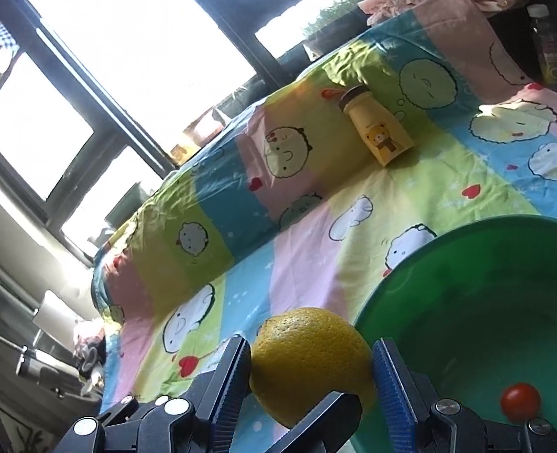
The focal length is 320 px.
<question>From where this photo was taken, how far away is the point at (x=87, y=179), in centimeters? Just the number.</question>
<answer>123.6</answer>
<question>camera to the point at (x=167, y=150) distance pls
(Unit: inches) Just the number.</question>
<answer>50.8</answer>
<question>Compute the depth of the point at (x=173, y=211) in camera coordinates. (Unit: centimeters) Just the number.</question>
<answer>67.8</answer>
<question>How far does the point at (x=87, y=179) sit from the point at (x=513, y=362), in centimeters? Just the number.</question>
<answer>149.9</answer>
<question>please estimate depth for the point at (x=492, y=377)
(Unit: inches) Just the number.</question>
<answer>7.1</answer>
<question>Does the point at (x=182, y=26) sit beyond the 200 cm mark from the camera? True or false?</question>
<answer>False.</answer>
